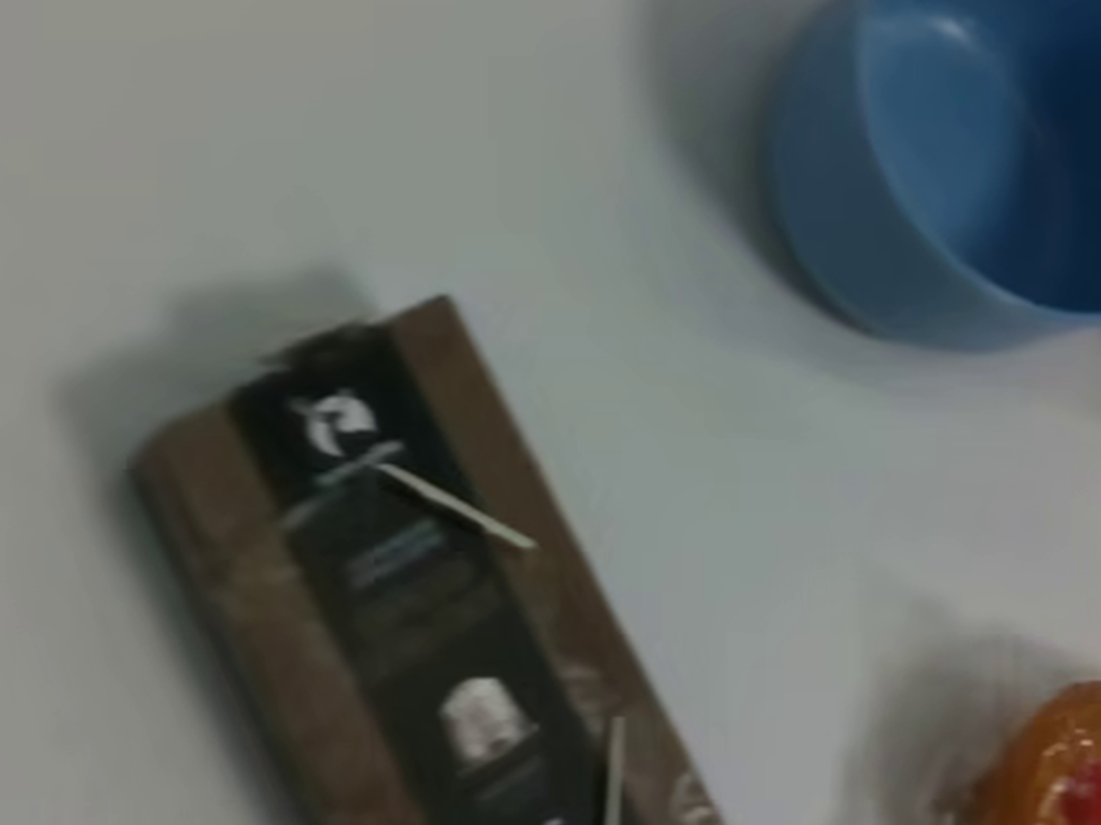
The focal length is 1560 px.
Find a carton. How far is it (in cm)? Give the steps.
Pixel: (449, 674)
Endpoints: (287, 785), (611, 615)
Span in the image = √((611 - 287)² + (785 - 615)²) = 366 px
Real span ≈ 6.8 cm
Depth = focal length · real span / span in the image = 1560 · 6.8 / 366 = 29.0 cm
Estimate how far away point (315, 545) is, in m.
0.28
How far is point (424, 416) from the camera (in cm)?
29.6
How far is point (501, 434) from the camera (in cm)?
29.9
